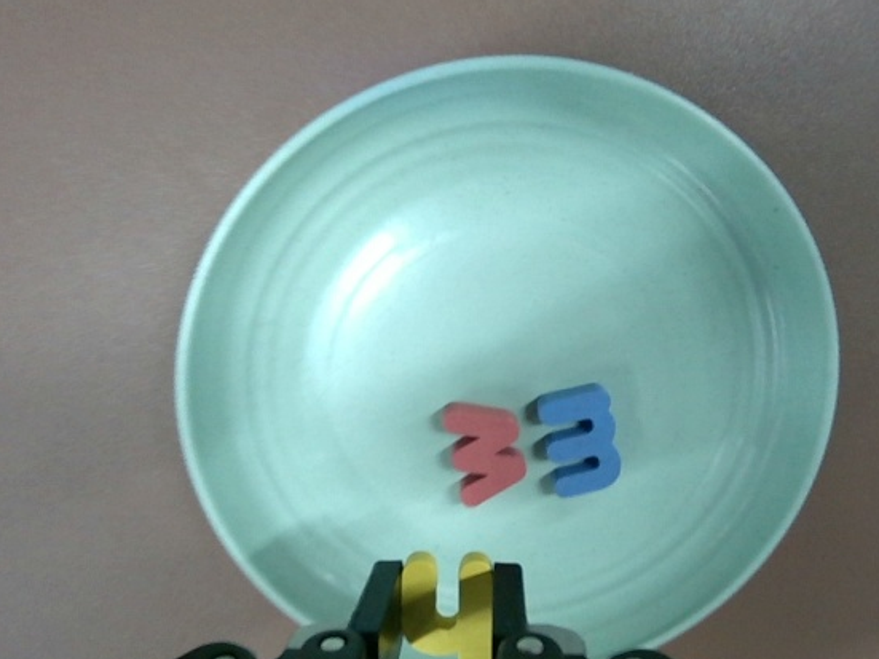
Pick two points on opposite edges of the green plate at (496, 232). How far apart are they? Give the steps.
Physical span ≈ 19.4 cm
Edges: (185, 308), (835, 392)
Apparent span = √((835 - 185)² + (392 - 308)²) = 655 px
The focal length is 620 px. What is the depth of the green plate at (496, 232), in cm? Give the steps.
Distance from the camera = focal length × physical span / apparent span = 620 × 19.4 / 655 = 18.4 cm
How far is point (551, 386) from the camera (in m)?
0.21
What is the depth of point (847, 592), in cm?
24.9
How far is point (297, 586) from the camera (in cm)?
20.6
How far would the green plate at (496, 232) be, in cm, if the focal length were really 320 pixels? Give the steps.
Distance from the camera = focal length × physical span / apparent span = 320 × 19.4 / 655 = 9.5 cm
